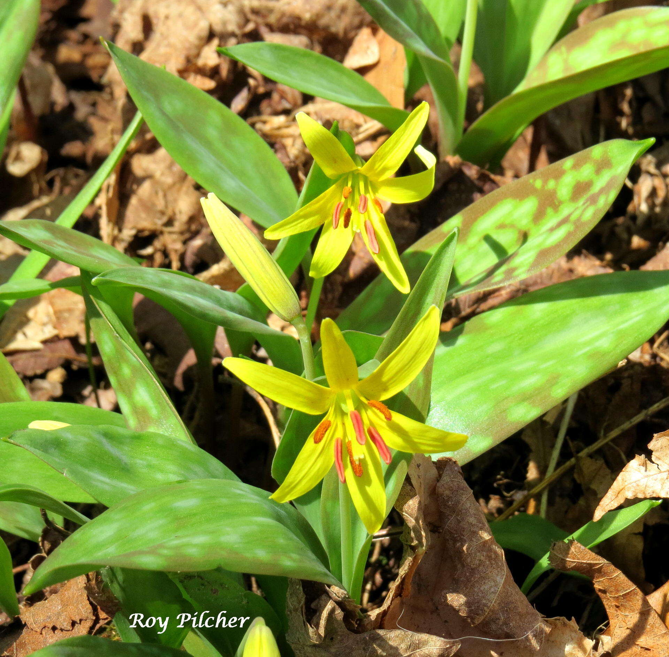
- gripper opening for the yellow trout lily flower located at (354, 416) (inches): 2
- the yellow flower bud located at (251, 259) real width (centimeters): 1
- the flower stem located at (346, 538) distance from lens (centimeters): 28
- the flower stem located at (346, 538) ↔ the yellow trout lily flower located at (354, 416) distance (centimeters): 4
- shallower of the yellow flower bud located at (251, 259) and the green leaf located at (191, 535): green leaf
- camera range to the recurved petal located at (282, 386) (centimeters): 25
